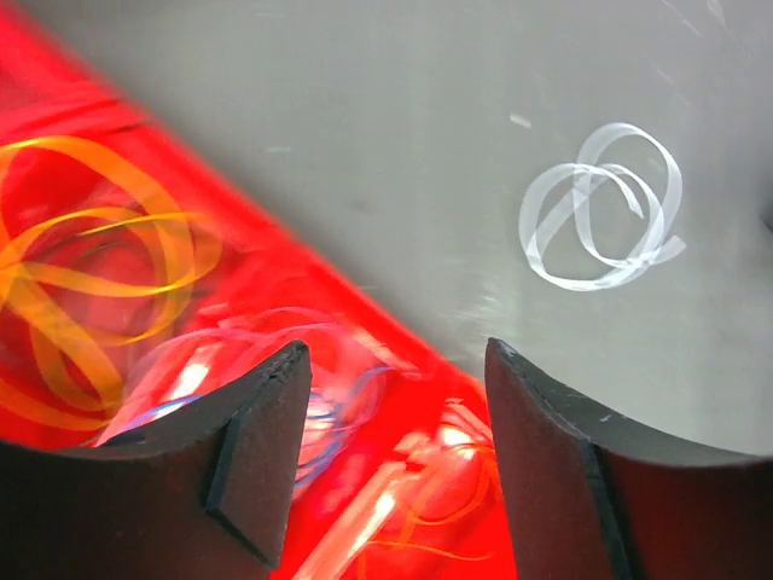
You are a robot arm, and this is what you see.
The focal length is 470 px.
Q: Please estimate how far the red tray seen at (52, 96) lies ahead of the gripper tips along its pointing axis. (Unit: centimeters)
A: 14.3 centimeters
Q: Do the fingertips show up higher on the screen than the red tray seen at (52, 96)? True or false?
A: False
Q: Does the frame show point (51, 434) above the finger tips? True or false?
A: False
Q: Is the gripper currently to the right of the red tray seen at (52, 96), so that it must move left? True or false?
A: True
